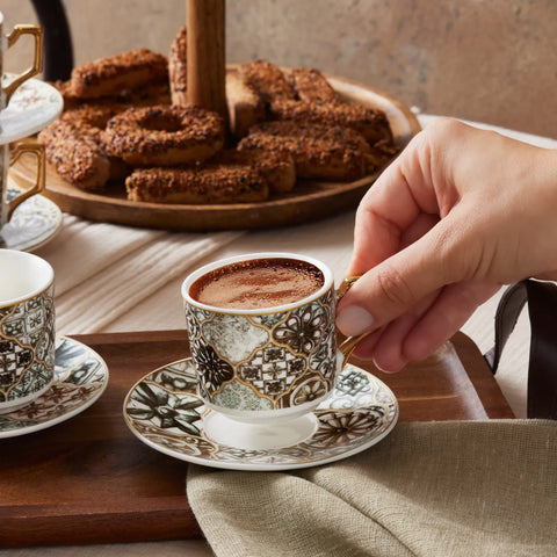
the sesame bagel @ <165, 135> size along longest axis - 0.075 m
width of the coffee cup @ <262, 337> in scene - 0.062 m
the baked pastry @ <197, 185> z distance from camera - 0.861 m
the wooden tray @ <233, 212> range from camera - 0.853 m
proximity winner the sesame bagel @ <165, 135> vs the coffee cup @ <262, 337> - the coffee cup
